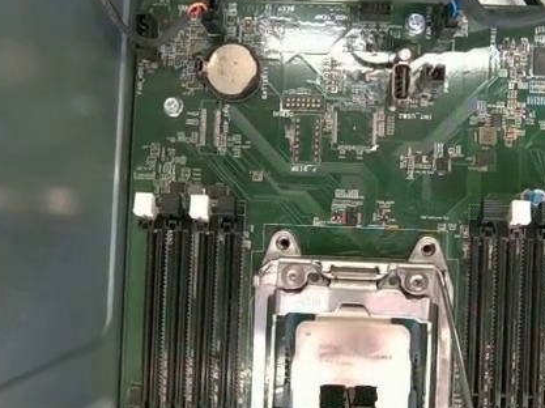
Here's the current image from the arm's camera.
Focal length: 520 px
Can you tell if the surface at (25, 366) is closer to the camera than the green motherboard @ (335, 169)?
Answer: yes
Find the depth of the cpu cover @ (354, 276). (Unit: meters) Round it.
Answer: 0.19 m
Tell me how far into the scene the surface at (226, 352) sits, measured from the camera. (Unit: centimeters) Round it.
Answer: 20 cm
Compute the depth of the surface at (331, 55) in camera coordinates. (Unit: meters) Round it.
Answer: 0.20 m
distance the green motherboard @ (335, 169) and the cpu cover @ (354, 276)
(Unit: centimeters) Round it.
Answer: 4 cm
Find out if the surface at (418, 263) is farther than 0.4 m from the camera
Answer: no
